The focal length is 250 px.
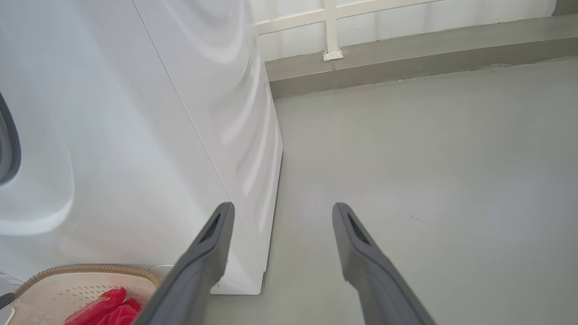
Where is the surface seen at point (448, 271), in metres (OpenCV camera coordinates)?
(0.249, 0.170, 0.396)

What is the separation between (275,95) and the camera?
0.94 m

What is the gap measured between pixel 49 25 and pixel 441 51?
3.316ft

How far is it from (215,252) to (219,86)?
270 mm

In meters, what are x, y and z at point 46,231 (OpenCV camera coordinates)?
(-0.321, 0.091, 0.301)

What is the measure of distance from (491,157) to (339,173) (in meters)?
0.33

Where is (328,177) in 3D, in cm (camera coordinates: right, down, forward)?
(9.4, 3.7, 60.5)

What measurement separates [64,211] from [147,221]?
111 millimetres

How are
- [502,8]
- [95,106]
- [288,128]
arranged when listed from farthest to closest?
[502,8], [288,128], [95,106]

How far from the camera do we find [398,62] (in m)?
0.87

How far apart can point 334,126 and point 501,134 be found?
399 mm

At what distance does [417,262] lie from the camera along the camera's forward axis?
41.6 centimetres

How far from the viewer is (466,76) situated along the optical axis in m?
0.83

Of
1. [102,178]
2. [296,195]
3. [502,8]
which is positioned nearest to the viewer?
[102,178]

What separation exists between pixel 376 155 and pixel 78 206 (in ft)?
1.93

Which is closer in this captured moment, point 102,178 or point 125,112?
point 125,112

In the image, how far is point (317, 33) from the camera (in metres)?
0.96

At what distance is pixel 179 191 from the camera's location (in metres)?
0.23

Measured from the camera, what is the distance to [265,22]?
0.89 m

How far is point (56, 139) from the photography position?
206 millimetres

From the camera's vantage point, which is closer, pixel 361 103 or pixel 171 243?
pixel 171 243

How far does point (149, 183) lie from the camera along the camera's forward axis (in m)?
0.22
